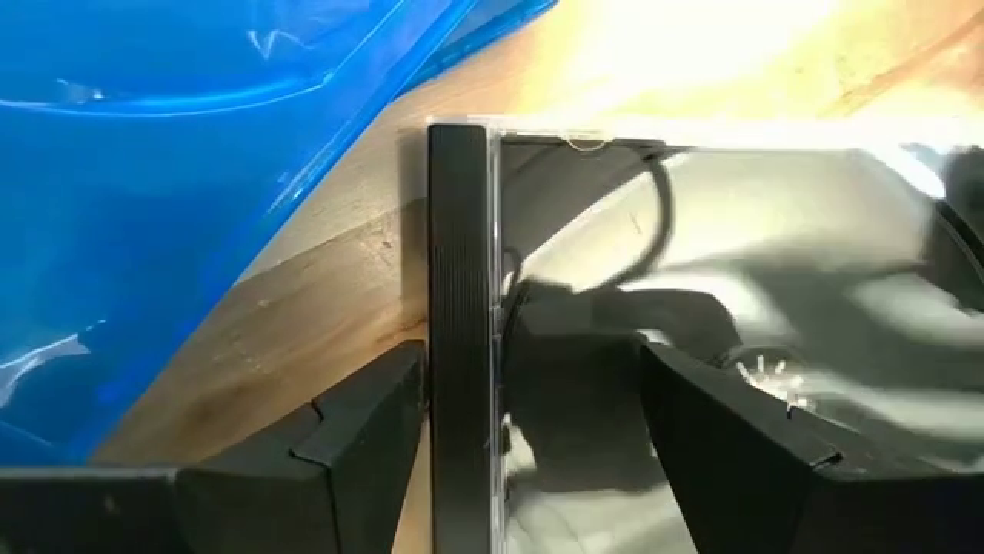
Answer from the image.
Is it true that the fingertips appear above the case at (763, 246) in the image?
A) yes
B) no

B

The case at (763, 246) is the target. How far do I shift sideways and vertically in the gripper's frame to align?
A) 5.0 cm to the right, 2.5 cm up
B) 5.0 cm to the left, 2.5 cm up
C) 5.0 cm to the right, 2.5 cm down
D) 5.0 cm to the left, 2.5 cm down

A

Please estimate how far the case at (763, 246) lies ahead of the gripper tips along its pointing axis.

1.1 cm

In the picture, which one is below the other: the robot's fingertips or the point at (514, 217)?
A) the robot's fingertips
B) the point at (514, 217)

A

